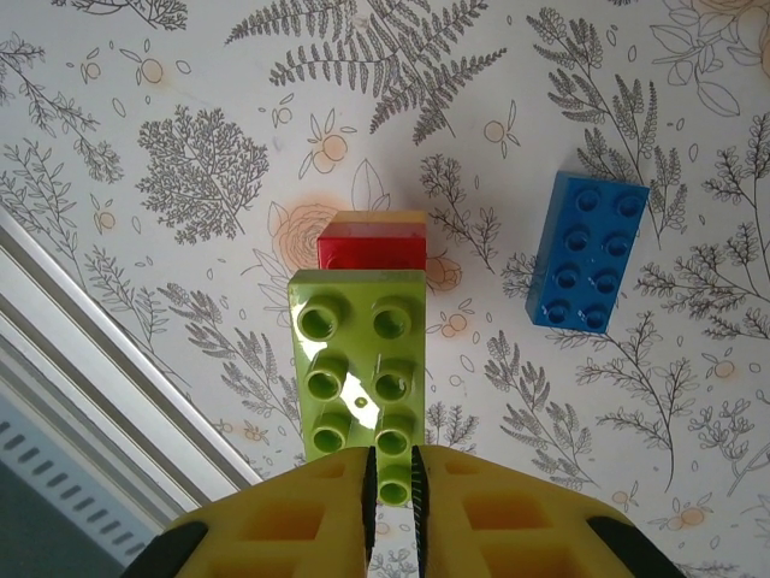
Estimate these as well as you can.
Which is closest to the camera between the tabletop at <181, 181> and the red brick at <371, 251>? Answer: Should be the red brick.
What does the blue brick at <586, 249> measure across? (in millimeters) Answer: Approximately 34 mm.
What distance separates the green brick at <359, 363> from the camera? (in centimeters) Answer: Around 10.9 cm.
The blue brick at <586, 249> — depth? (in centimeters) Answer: Roughly 18.8 cm from the viewpoint.
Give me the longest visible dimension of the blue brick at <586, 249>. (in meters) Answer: close to 0.062 m
